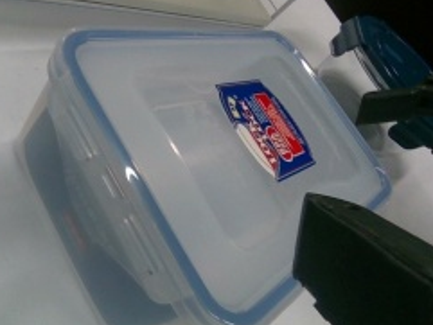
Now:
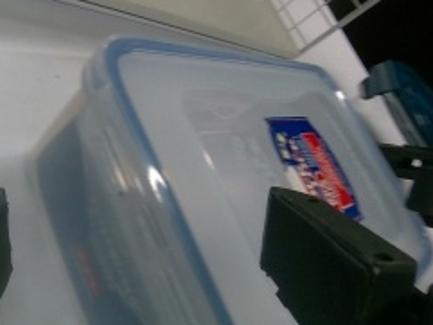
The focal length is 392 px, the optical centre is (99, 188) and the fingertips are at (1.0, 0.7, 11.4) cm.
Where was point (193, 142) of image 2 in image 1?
[146, 112]
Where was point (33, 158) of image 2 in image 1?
[20, 143]
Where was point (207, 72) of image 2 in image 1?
[159, 51]
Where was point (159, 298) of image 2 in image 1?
[126, 240]
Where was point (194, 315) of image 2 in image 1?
[153, 248]
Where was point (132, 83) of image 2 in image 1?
[89, 68]
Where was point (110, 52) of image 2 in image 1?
[68, 44]
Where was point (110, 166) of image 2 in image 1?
[76, 138]
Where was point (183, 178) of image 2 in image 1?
[138, 142]
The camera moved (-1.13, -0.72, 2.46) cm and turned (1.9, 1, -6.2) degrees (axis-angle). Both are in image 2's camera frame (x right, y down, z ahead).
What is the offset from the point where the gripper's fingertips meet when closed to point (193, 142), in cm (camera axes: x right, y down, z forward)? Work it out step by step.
Match in image 1: (146, 112)
Lens distortion: small
Without the rotation = (146, 112) rotated by (-1.9, -1, 6.2) degrees = (146, 131)
Shift in x = 146 - 193 = -47 px
Pixels from centre = 146 - 99 = 47 px
Depth = (focal length * move right - pixels from centre * move ahead) / shift = (392 * (-1.13) - 47 * 2.46) / (-47) = (-442.96 - 115.62) / (-47) = -558.58 / (-47) = 11.9 cm
Right of the camera = (x - centre x) * depth / focal length = (193 - 99) * 11.9 / 392 = 2.9 cm
Down from the camera = (y - centre y) * depth / focal length = (142 - 188) * 11.9 / 392 = -1.4 cm
From the fingertips = (right, down, depth) - fingertips = (2.9, -1.4, 11.9) - (1.0, 0.7, 11.4) = (1.9, -2.1, 0.5) cm
Between the fingers? no
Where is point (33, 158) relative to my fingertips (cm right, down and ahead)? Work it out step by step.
Match in image 1: (20, 143)
Lens distortion: small
Without the rotation = (20, 143) rotated by (-1.9, -1, 6.2) degrees = (18, 147)
Shift in x = 18 - 33 = -15 px
Pixels from centre = 18 - 99 = -81 px
Depth = (focal length * move right - pixels from centre * move ahead) / shift = (392 * (-1.13) - (-81) * 2.46) / (-15) = (-442.96 - (-199.26)) / (-15) = -243.7 / (-15) = 16.2 cm
Right of the camera = (x - centre x) * depth / focal length = (33 - 99) * 16.2 / 392 = -2.7 cm
Down from the camera = (y - centre y) * depth / focal length = (158 - 188) * 16.2 / 392 = -1.2 cm
From the fingertips = (right, down, depth) - fingertips = (-2.7, -1.2, 16.2) - (1.0, 0.7, 11.4) = (-3.7, -1.9, 4.8) cm
Between the fingers? no
